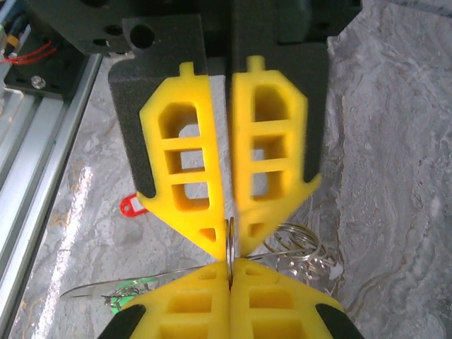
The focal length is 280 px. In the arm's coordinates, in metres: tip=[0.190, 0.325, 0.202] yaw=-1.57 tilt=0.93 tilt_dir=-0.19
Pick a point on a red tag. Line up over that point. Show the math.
Red tag: pixel (131, 205)
Going straight down, the gripper lands at: (181, 297)
Offset right in the image ≈ -0.055 m
Offset up in the image ≈ 0.084 m
Image right, in the arm's axes = (cos(yaw), sin(yaw)) = (cos(-1.57), sin(-1.57)) = (0.001, -1.000)
Image up, in the arm's axes = (-sin(yaw), cos(yaw)) = (1.000, 0.001)
Move = offset right * image right + offset up * image up = -0.055 * (0.001, -1.000) + 0.084 * (1.000, 0.001) = (0.084, 0.055) m
Target = tip + move = (0.190, 0.325) + (0.084, 0.055) = (0.274, 0.380) m
Distance to move = sqrt(0.084^2 + 0.055^2) = 0.100 m
Lined up before moving (within 0.02 m)? 0.100 >= 0.02, so no
